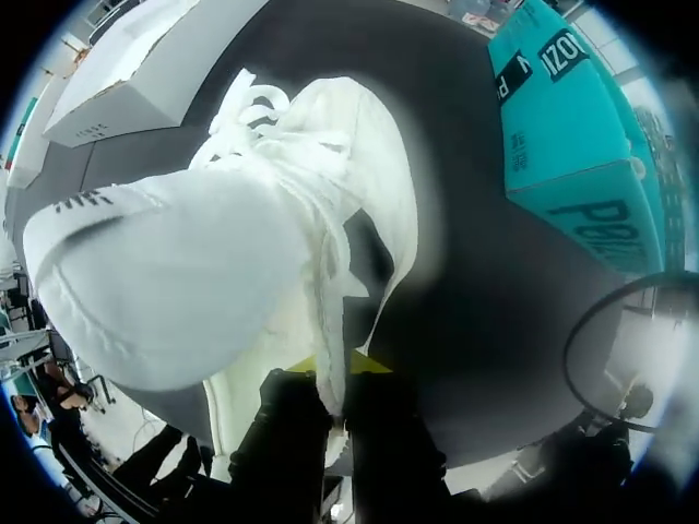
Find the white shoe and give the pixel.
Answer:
(218, 252)

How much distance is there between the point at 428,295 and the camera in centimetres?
19.6

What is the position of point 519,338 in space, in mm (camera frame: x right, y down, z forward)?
(213, 91, 206)

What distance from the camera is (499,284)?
19.9 centimetres

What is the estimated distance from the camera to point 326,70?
177mm

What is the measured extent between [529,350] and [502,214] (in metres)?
0.181

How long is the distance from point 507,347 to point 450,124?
0.255 metres

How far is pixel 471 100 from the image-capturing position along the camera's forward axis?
0.606 feet

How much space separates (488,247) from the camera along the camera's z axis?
196 millimetres

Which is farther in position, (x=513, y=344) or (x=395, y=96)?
(x=513, y=344)

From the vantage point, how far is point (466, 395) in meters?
0.207

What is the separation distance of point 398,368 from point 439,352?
4.4 centimetres

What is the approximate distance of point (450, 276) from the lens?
7.70 inches

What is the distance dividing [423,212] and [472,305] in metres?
0.103

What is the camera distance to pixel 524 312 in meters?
0.204

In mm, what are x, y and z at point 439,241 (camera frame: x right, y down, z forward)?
(87, -19, 193)
